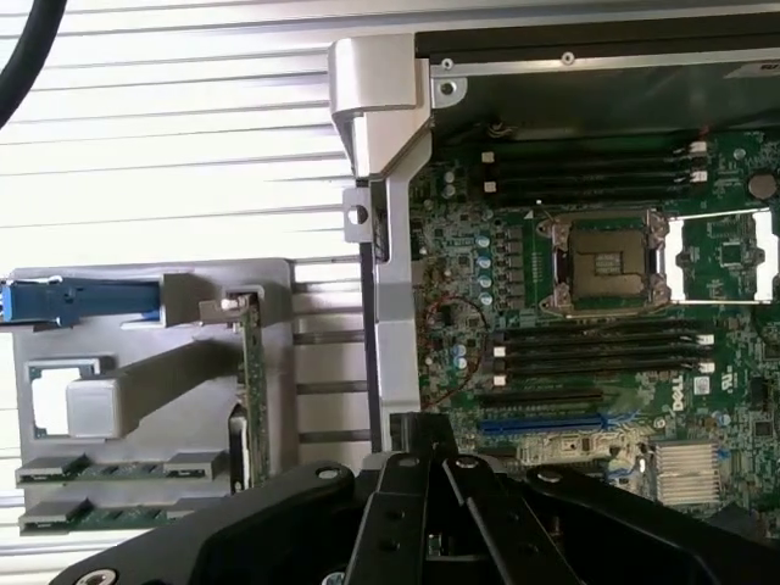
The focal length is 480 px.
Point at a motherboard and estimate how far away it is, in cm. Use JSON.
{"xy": [597, 297], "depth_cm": 34.8}
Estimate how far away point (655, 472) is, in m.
0.354
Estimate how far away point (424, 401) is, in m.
0.356
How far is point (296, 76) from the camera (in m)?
0.360
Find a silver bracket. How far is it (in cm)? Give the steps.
Position in the image: (358, 232)
Edge pixels: (357, 188), (357, 243)
Apparent size = 243 - 188 = 55 px
Physical size ~ 2.4 cm
Distance from the camera = focal length * physical size / apparent size = 480 * 2.4 / 55 = 20.9 cm
